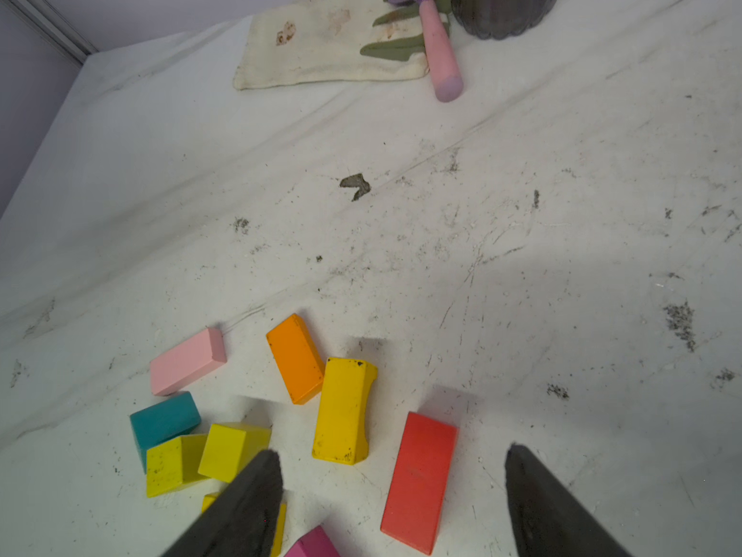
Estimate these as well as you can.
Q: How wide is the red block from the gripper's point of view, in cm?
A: about 3.0 centimetres
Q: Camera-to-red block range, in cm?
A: about 18.1 centimetres
